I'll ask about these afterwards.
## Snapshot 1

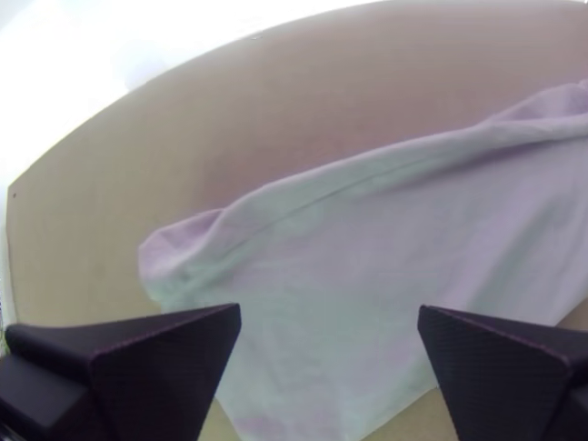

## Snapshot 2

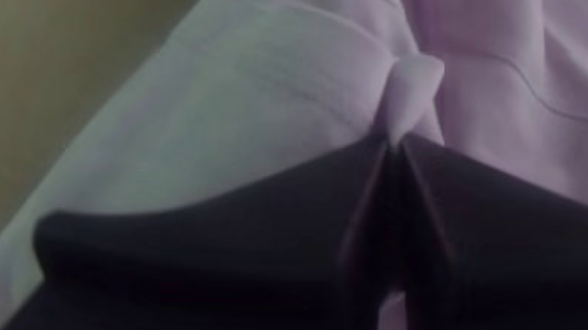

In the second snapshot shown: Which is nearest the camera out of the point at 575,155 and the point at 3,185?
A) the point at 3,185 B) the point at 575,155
B
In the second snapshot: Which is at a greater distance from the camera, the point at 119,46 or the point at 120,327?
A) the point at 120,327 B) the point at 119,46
B
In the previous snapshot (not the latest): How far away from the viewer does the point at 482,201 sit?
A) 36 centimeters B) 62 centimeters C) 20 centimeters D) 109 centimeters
C
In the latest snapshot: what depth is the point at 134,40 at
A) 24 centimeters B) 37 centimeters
A
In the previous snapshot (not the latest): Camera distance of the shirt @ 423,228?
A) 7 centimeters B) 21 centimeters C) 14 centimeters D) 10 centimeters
B
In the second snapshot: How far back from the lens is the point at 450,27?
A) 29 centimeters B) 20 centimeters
B
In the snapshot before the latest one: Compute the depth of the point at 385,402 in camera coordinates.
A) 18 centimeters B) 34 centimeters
A
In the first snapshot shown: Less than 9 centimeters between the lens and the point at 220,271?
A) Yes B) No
B
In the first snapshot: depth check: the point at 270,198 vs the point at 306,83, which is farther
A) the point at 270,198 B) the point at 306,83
B
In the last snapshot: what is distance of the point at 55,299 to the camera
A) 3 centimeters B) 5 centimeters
B
